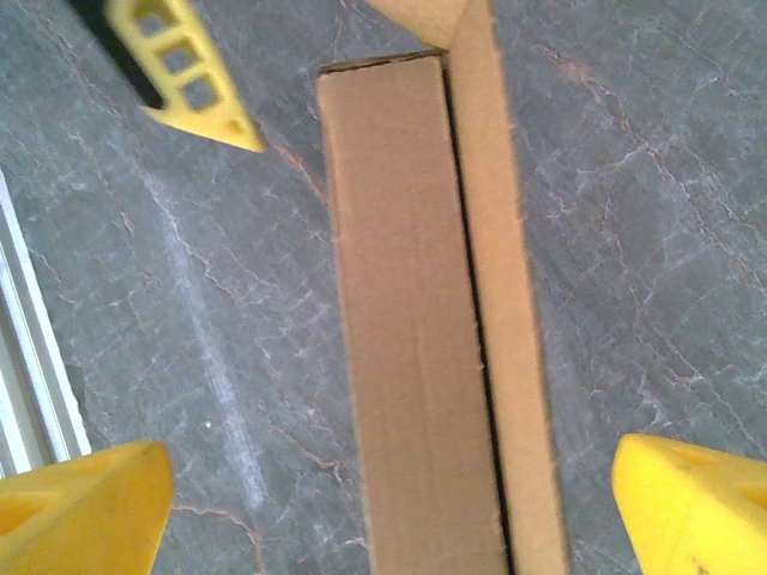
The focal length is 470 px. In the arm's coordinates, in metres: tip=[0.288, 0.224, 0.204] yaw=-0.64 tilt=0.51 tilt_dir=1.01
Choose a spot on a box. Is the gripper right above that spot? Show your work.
Box: pixel (415, 336)
Where the gripper would land: (396, 410)
Error right in the image ≈ 0.006 m
Error up in the image ≈ 0.022 m
Image right, in the arm's axes = (cos(yaw), sin(yaw)) = (cos(-0.64), sin(-0.64)) = (0.802, -0.597)
Image up, in the arm's axes = (-sin(yaw), cos(yaw)) = (0.597, 0.802)
Move = error right · image right + error up · image up = 0.006 · (0.802, -0.597) + 0.022 · (0.597, 0.802) = (0.018, 0.014) m
New position = tip + move = (0.288, 0.224) + (0.018, 0.014) = (0.306, 0.238) m
Length of the move = √(0.018² + 0.014²) = 0.023 m
Lined up (within 0.02 m)? 0.023 ≥ 0.02, so no
